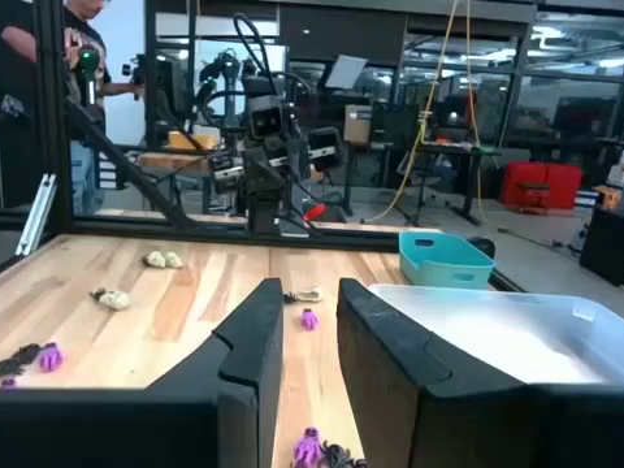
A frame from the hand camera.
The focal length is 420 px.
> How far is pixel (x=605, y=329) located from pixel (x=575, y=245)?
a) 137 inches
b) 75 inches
a
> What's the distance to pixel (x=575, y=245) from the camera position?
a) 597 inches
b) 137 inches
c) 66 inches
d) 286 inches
b
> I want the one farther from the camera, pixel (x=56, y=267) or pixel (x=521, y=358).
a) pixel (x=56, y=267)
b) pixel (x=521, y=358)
a
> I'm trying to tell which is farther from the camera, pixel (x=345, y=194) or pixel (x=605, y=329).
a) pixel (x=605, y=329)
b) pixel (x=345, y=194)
b
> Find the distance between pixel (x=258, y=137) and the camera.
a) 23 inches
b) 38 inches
a
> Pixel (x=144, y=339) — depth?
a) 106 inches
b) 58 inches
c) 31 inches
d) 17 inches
d
